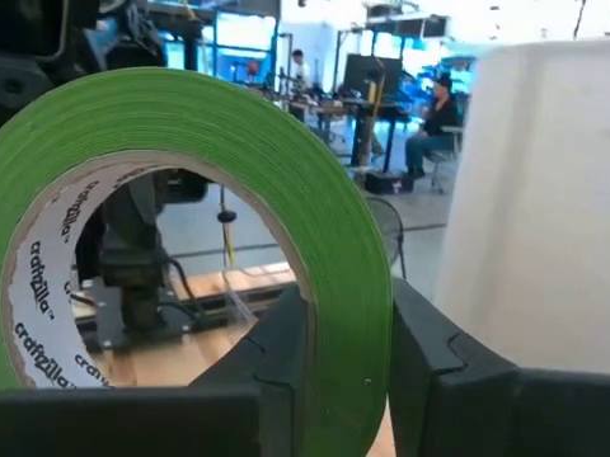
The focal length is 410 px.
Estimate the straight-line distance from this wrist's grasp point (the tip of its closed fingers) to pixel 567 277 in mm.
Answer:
115

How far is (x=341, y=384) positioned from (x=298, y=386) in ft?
0.085

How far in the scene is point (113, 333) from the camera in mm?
574

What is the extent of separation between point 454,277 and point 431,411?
0.546ft

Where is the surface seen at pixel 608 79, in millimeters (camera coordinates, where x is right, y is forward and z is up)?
(105, 144, 51)

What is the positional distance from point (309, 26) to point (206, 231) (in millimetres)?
2619

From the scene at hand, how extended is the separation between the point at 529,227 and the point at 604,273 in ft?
0.103

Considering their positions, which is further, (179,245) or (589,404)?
(179,245)

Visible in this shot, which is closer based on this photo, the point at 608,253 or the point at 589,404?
the point at 589,404

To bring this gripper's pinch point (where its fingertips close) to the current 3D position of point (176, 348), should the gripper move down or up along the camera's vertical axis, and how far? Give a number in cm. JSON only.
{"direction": "down", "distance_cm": 15.6}

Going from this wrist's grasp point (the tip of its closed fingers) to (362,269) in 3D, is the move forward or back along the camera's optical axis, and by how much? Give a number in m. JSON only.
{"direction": "back", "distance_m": 0.019}

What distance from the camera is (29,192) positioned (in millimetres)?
95

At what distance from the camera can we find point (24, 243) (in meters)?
0.099

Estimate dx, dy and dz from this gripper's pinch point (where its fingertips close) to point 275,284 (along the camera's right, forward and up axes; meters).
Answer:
(-0.063, 0.644, -0.084)

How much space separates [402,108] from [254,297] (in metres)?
4.179

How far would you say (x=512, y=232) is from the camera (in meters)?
0.182

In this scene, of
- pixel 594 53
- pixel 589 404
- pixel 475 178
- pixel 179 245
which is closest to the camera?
pixel 589 404

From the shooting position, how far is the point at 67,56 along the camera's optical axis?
0.187 meters

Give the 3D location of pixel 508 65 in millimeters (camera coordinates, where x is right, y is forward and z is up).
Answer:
(84, 171, 67)

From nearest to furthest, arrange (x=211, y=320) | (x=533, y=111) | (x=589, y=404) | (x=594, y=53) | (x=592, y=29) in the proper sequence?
(x=589, y=404) < (x=594, y=53) < (x=533, y=111) < (x=211, y=320) < (x=592, y=29)

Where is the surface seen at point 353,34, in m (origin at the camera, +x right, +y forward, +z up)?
(0.534, 4.540, 2.125)

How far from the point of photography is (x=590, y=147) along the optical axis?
6.02 inches

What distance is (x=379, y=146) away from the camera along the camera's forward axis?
463.3cm

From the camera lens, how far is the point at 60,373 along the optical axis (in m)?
0.113

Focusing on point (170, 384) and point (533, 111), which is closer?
point (533, 111)

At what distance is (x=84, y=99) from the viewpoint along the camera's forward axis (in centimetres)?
9.0

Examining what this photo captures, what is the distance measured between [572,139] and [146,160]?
0.497ft
